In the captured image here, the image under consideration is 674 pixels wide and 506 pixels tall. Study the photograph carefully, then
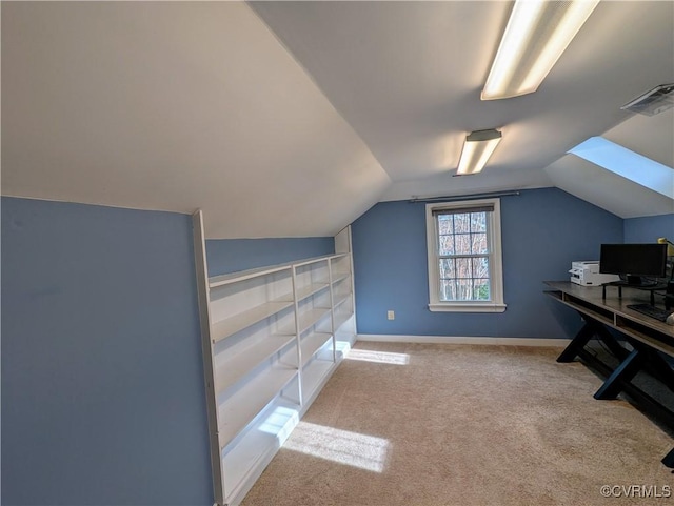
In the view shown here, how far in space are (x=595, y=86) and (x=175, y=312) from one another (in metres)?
2.47

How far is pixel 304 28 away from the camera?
3.53 ft

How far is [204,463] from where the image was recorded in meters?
1.67

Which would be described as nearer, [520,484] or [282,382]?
[520,484]

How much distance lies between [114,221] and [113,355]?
536 millimetres

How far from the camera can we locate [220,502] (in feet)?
5.56

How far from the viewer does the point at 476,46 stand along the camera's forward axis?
47.6 inches

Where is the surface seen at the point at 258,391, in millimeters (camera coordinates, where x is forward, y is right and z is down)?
(2299, -588, 1043)

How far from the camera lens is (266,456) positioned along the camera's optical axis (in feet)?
6.93

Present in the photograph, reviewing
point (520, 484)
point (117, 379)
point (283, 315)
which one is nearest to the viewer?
point (117, 379)

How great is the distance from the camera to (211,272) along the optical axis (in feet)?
6.63

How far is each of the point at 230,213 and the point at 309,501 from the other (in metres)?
1.78

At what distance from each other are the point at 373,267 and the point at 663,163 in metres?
3.07

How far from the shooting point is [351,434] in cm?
238

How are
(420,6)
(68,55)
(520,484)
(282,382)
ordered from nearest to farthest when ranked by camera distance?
(68,55) < (420,6) < (520,484) < (282,382)

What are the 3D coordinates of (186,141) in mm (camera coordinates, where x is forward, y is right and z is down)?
(1204, -590, -439)

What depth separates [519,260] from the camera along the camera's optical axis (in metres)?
3.99

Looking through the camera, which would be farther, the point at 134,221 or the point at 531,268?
the point at 531,268

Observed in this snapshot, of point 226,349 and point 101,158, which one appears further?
point 226,349

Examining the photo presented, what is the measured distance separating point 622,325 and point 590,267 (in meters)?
1.15

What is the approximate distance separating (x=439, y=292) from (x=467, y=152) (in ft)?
7.62

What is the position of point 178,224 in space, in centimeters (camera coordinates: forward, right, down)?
(156, -81, -15)

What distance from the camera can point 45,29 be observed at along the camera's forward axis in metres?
0.68
